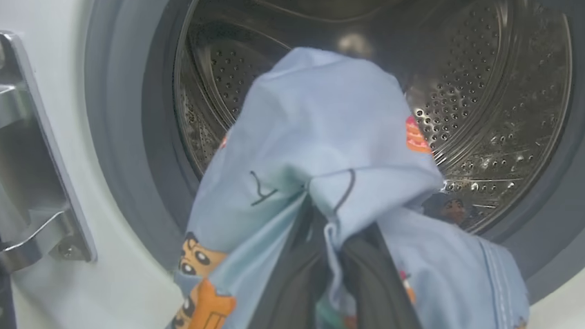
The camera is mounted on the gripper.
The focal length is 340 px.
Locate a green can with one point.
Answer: I can't see the green can here.
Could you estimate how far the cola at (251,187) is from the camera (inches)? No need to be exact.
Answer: This photo doesn't show any cola.
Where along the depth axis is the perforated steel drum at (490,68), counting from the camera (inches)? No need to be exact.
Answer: 20 inches
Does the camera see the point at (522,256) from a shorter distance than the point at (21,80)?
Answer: no
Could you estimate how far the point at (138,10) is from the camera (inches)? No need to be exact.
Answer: 6 inches
